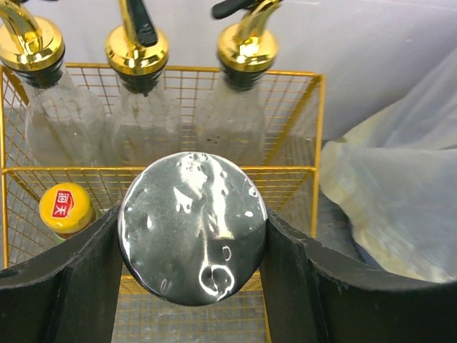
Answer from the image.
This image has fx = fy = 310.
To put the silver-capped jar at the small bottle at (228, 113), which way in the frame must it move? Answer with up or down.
up
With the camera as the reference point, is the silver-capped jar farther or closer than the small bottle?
closer
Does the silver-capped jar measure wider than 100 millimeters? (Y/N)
N
